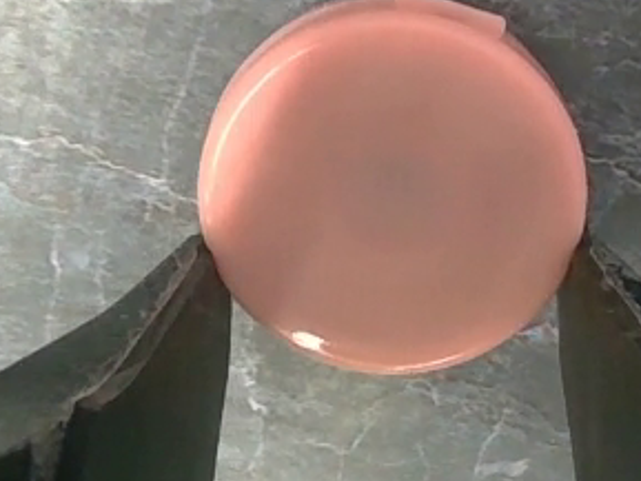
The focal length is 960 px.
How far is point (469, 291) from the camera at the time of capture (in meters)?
0.134

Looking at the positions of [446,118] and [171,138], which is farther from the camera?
[171,138]

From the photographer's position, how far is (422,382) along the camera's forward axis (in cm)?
16.7

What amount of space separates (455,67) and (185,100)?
4.8 cm

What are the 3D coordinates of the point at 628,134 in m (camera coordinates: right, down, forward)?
(0.049, -0.017, 0.146)

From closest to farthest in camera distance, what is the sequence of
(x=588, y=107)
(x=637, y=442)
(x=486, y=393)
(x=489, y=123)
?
(x=637, y=442)
(x=489, y=123)
(x=588, y=107)
(x=486, y=393)

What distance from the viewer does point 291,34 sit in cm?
12.8

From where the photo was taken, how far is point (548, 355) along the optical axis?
0.163 m

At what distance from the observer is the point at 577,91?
0.145 m

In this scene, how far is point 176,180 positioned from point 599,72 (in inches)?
2.73

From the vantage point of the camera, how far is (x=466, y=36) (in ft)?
0.401

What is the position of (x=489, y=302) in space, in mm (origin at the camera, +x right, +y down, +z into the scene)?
(24, 9, 135)

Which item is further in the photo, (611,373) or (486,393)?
(486,393)

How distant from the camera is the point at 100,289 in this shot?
166mm

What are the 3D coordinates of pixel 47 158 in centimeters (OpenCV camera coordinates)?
(-4.3, -1.3, 15.8)

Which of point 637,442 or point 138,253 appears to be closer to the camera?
point 637,442

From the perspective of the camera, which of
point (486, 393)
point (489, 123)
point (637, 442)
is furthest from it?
point (486, 393)

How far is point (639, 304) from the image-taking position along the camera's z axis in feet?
0.357

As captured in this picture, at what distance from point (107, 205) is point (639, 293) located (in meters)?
0.087

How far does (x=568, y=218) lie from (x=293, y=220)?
38mm

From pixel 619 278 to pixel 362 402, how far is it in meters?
0.064

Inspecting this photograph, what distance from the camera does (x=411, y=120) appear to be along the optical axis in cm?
12.6
